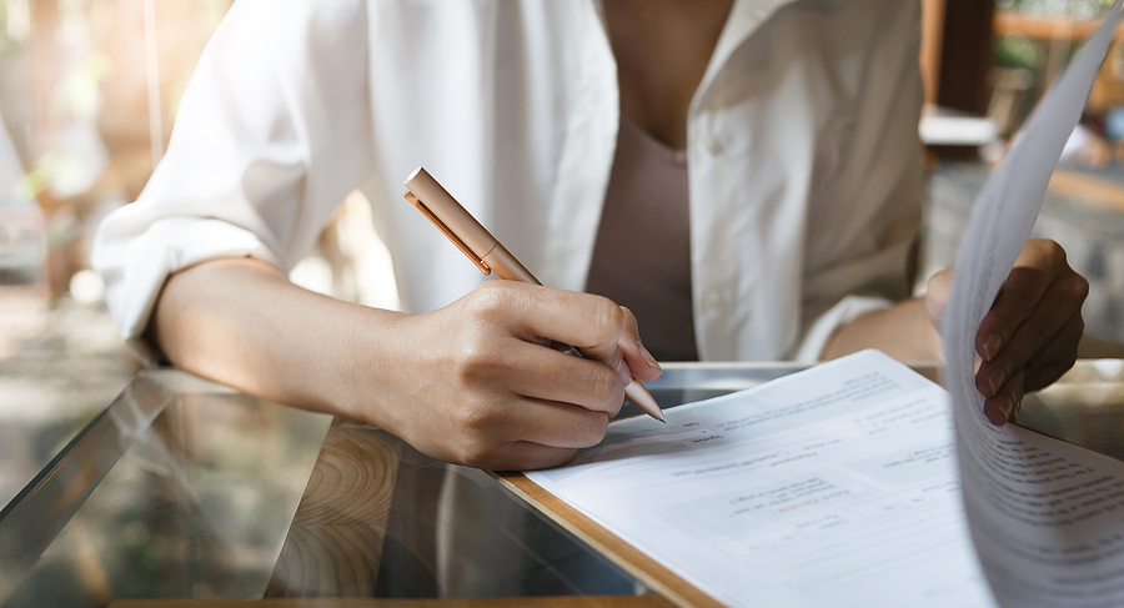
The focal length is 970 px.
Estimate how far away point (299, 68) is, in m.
0.503
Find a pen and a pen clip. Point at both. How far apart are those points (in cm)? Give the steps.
Pen: at (491, 255), depth ≈ 36.4 cm
Pen clip: at (448, 232), depth ≈ 36.5 cm
Difference in the image plane ≈ 1.8 cm
Depth difference = 36.5 − 36.4 = 0.1 cm
Distance = √(difference in the image plane² + depth difference²) = √(1.8² + 0.1²) = 1.8 cm
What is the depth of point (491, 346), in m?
0.320
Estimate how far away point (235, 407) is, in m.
0.404
